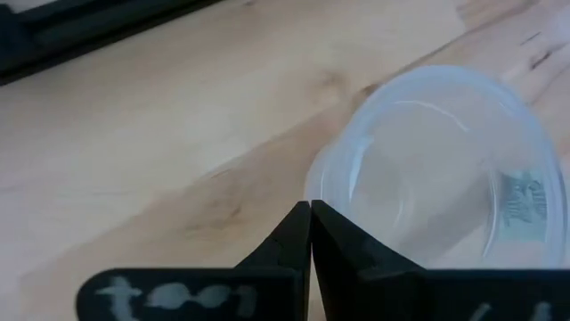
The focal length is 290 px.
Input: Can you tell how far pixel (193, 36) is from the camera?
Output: 18.0 cm or so.
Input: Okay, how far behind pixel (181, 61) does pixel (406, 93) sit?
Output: I'd say 3.2 cm.
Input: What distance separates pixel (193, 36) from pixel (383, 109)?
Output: They're about 13.5 cm apart.
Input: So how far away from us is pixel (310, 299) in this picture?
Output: Roughly 17.7 cm.
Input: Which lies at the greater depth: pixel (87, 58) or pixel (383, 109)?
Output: Pixel (383, 109) is further.
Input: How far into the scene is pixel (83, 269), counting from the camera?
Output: I'd estimate 15.1 cm.
